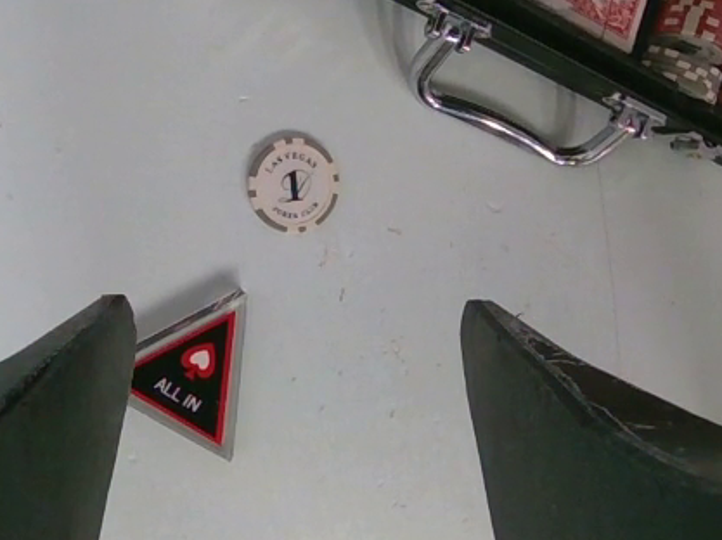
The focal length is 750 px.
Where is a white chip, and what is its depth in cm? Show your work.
Location: (295, 172)
Opposite edges: (293, 135), (293, 232)
Size in the image = 232 - 135 = 97 px
Real size ≈ 4.1 cm
Depth = focal length * real size / size in the image = 750 * 4.1 / 97 = 31.7 cm
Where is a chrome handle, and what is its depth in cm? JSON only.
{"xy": [452, 30], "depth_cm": 30.2}
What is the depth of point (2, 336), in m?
0.28
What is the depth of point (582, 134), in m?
0.37
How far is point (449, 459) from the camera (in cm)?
35.8
